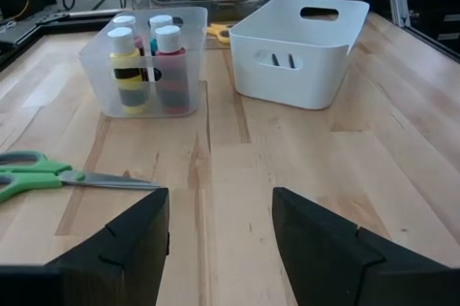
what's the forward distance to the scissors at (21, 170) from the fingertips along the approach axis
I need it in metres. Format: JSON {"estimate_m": 0.186}
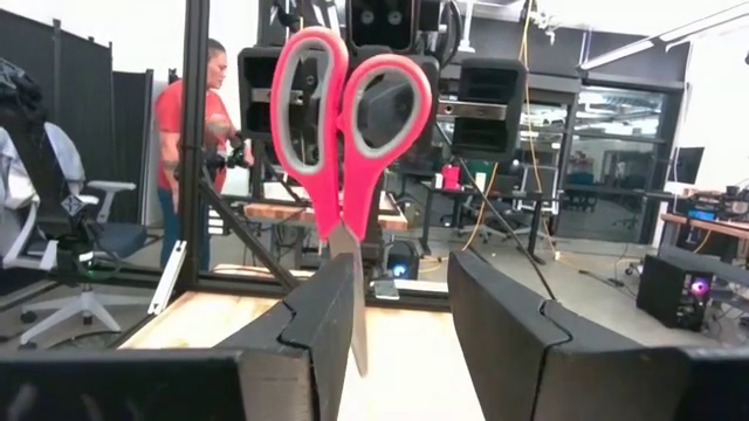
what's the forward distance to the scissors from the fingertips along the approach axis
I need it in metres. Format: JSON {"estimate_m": 0.080}
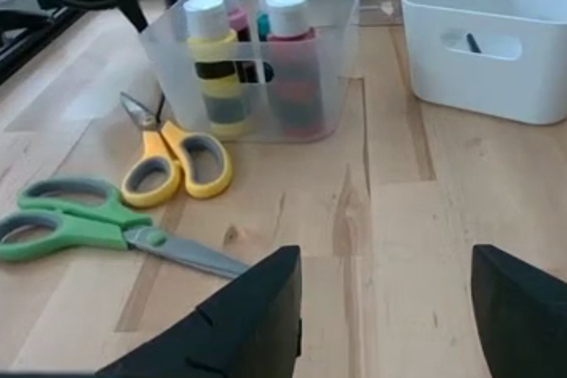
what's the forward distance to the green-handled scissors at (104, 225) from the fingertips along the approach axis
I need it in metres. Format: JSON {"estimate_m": 0.184}
